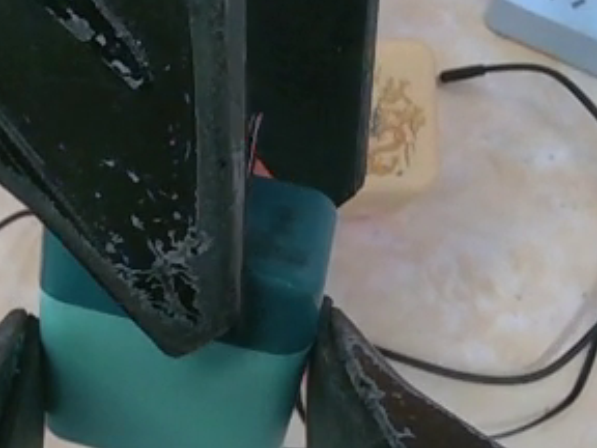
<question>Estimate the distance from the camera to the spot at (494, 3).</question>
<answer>Its depth is about 429 mm.</answer>
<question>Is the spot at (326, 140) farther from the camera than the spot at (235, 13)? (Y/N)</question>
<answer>Y</answer>
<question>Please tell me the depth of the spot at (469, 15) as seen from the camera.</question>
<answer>450 mm.</answer>
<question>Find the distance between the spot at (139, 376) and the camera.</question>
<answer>Roughly 129 mm from the viewpoint.</answer>
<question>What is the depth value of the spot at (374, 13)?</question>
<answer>153 mm or so.</answer>
